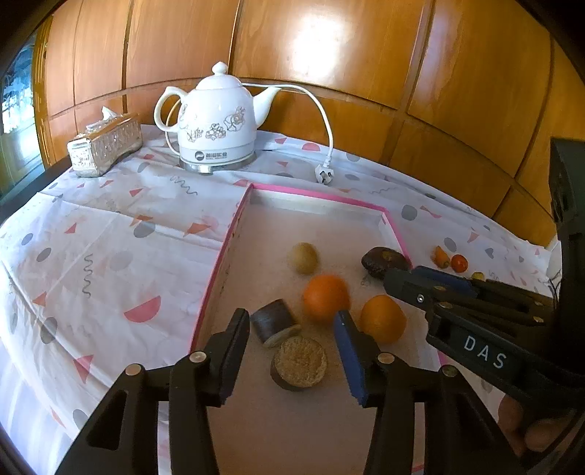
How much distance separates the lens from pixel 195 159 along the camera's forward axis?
33.9 centimetres

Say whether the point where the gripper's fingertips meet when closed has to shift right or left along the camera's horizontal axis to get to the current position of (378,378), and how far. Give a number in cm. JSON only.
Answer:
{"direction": "right", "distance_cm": 3.2}

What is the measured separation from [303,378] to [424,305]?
8.4cm

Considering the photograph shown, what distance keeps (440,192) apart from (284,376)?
53.4 cm

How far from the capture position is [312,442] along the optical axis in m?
0.111

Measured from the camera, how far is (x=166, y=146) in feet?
1.367

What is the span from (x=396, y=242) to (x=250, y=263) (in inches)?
6.66

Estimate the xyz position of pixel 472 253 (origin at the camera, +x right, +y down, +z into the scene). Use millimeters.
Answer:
(348, -2, 327)

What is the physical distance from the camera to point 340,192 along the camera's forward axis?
324mm

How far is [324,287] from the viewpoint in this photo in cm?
16.7

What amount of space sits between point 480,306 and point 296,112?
48.5 cm

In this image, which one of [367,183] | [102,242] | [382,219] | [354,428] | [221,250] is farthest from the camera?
[367,183]

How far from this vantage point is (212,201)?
0.285 m

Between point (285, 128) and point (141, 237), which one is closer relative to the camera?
point (141, 237)

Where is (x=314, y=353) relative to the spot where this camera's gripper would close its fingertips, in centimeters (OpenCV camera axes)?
(1.6, 2.9, 0.3)

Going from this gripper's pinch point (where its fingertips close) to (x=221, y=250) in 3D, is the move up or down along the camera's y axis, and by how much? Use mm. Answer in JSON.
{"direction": "up", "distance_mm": 38}

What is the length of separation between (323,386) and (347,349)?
0.078 m

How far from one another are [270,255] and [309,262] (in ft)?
0.133

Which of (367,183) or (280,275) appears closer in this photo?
(280,275)

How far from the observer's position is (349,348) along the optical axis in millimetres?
85

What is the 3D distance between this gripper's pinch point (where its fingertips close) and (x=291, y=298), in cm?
6.5

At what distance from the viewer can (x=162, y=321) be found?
0.159 metres

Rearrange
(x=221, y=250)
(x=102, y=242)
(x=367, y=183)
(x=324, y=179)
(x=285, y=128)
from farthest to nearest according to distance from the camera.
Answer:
(x=285, y=128) → (x=367, y=183) → (x=324, y=179) → (x=102, y=242) → (x=221, y=250)

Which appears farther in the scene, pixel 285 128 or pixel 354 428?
pixel 285 128

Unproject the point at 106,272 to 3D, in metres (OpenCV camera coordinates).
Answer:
(-0.196, 0.020, 0.179)

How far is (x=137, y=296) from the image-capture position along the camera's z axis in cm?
17.0

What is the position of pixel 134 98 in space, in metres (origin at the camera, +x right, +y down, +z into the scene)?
(-0.460, -0.460, 0.420)
